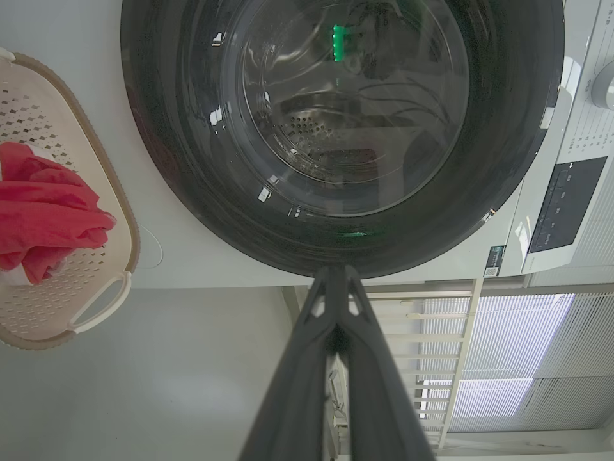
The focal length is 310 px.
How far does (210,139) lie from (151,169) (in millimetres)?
117

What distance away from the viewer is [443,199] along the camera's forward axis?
1.305 feet

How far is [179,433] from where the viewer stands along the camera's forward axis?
31.41 inches

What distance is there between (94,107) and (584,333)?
92.25 inches

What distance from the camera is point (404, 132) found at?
40.8 centimetres

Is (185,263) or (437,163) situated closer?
(437,163)

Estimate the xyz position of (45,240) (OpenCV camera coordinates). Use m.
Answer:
(-0.239, 0.009, 0.301)

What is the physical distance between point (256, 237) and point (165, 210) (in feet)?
0.51

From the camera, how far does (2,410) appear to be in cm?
41.6

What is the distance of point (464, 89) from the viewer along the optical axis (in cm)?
35.2

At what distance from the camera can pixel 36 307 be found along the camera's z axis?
1.303ft

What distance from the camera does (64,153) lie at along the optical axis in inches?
16.60

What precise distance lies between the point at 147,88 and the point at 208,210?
0.16 meters

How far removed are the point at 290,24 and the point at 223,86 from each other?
112 millimetres

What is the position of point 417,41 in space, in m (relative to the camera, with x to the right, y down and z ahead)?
(0.129, -0.224, 0.352)

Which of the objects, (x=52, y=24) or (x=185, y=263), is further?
(x=185, y=263)

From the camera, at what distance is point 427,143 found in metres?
0.40

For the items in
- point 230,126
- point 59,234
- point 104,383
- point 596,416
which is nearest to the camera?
point 59,234

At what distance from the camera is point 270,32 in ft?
1.24

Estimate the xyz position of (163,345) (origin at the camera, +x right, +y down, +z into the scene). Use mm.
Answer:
(-329, 264, 754)

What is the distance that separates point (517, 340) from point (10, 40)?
2249 mm

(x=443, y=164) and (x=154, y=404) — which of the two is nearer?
(x=443, y=164)

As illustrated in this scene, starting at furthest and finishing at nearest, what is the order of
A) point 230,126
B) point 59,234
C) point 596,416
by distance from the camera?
1. point 596,416
2. point 230,126
3. point 59,234
